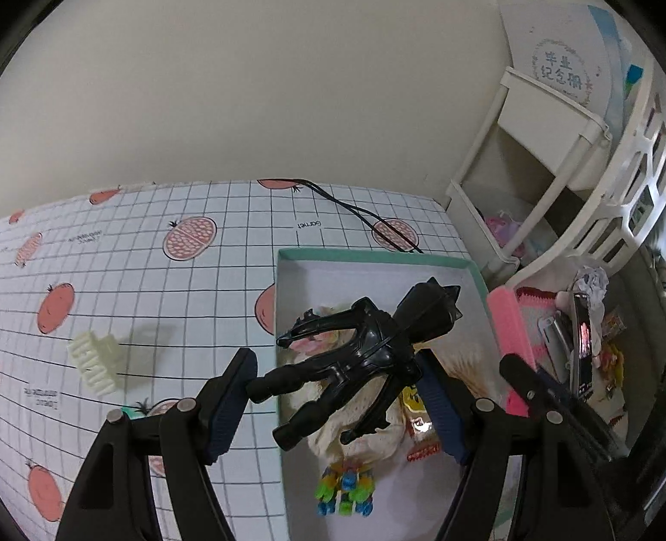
* **point <376, 169> rearward offset from point <250, 290>:** 21 cm.
* **estimated depth of the green-rimmed tray located at <377, 257>:** 27 cm.
* **point <185, 286> range from camera:** 23 cm.
* **further back: point <106, 314> or point <267, 236>:** Point <267, 236>.
* **point <385, 499> distance to camera:** 14 cm.
